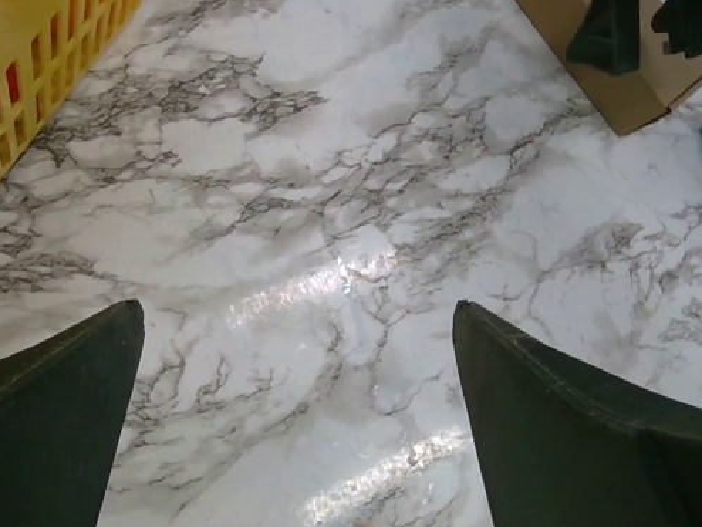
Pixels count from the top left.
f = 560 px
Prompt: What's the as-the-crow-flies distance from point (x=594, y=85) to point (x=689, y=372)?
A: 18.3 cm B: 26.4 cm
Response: B

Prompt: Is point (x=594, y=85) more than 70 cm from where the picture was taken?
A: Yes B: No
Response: B

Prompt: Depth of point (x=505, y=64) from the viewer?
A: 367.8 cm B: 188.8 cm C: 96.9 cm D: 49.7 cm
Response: D

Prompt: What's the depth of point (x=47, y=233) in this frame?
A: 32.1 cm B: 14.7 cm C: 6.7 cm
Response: A

